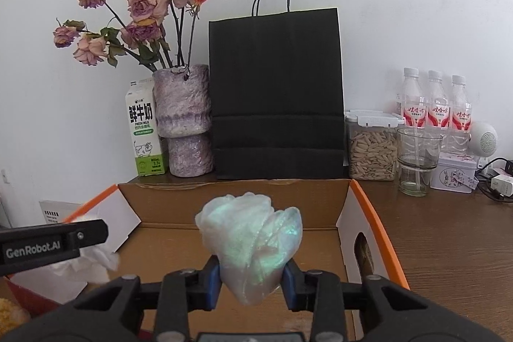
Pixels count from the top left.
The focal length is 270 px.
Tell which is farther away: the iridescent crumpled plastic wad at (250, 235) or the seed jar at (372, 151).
the seed jar
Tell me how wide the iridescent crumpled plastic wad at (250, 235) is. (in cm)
4.6 centimetres
